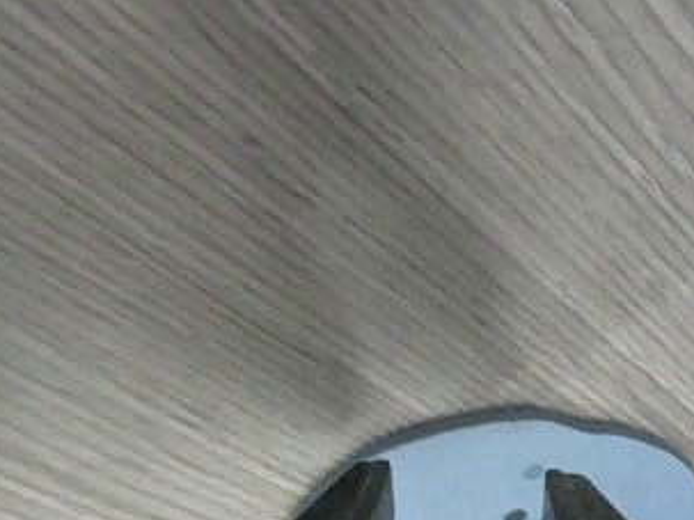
(1) What is the distance between the camera and the point at x=351, y=473?
[A] 0.083 m
[B] 0.135 m
Solution: [B]
(2) How much is the distance from the point at x=335, y=234 to the point at x=74, y=230?
[A] 0.016 m
[B] 0.068 m
[C] 0.138 m
[D] 0.033 m
Solution: [D]
(3) Checking: how far is the point at x=200, y=427 from my camera right now?
[A] 0.152 m
[B] 1.380 m
[C] 0.317 m
[D] 0.661 m
Solution: [A]
(4) What's the z-distance of the point at x=269, y=324 from the camera?
[A] 0.244 m
[B] 0.085 m
[C] 0.050 m
[D] 0.144 m
Solution: [D]
(5) How much distance lies between the point at x=269, y=324 and the point at x=351, y=473, point to point?
[A] 0.013 m
[B] 0.025 m
Solution: [B]
(6) How far does the camera sit from the point at x=292, y=136?
[A] 0.129 m
[B] 0.063 m
[C] 0.264 m
[D] 0.542 m
Solution: [A]
